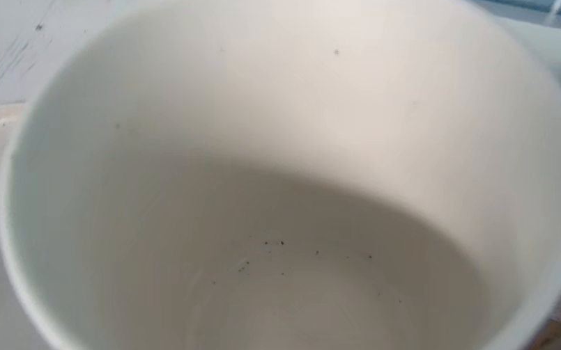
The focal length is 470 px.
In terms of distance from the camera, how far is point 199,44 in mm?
98

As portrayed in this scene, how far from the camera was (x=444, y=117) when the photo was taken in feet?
0.313

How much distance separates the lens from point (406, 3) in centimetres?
9.4

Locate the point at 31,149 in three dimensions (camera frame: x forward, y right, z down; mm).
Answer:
(76, -39, -3)

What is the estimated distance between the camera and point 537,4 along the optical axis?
1.548ft

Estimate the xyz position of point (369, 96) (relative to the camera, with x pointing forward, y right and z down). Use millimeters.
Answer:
(105, 20, -15)

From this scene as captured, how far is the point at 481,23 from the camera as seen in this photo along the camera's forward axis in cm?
8.5

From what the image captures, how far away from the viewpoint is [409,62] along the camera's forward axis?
97 millimetres

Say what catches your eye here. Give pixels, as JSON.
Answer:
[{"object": "lavender mug", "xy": [277, 220]}]

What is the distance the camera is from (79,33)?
0.493m

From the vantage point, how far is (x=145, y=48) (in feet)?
0.303
